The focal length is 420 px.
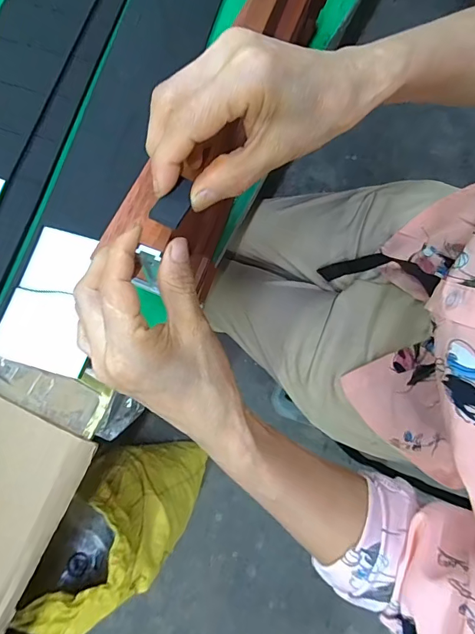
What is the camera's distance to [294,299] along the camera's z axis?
0.59 m

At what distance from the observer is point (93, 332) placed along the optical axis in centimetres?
21.9

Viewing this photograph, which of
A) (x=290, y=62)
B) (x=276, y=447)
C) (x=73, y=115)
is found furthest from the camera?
(x=73, y=115)

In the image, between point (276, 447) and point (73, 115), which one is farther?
point (73, 115)

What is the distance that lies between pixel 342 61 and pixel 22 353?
1.154ft

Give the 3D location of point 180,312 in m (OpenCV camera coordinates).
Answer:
(-0.030, -0.006, 0.224)

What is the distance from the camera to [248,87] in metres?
0.17

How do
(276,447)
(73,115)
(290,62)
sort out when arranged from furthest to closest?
(73,115), (276,447), (290,62)

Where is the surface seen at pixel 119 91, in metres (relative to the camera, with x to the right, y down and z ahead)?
(-0.124, -0.241, 0.409)

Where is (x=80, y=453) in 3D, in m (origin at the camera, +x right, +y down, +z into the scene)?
(-0.136, 0.111, 0.384)

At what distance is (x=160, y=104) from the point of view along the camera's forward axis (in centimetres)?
18.8

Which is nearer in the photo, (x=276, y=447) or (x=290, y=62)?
(x=290, y=62)

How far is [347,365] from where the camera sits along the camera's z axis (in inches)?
20.07

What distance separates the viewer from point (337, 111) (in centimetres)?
19.5

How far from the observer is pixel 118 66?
411mm

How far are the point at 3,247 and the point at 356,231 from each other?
0.41 metres

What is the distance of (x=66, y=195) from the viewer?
1.334 feet

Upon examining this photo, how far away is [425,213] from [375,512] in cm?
32.8

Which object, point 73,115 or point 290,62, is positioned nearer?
point 290,62

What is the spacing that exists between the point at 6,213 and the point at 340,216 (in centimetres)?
40.2

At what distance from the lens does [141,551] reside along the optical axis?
0.80 meters

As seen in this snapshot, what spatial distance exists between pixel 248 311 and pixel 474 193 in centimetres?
30.6

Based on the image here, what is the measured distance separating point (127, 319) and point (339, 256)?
41.6 centimetres
